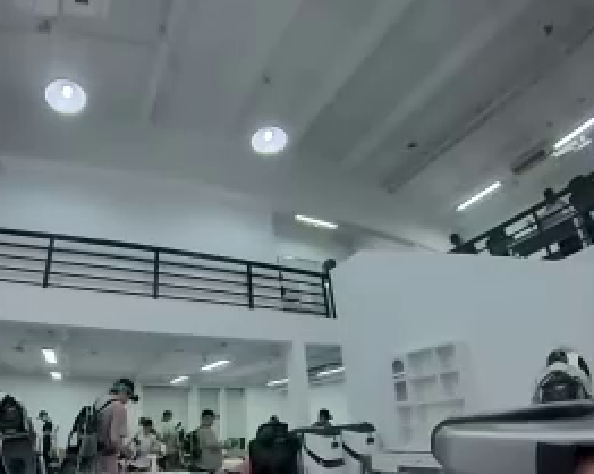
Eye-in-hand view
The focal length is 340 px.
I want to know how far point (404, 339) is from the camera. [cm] approx. 458.2cm
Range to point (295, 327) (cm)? approx. 536.8cm
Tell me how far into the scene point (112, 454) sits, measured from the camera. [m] approx. 2.075m
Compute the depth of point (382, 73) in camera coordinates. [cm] approx. 591.6cm
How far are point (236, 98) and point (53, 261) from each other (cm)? approx. 393.1cm
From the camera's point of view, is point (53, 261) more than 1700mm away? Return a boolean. true
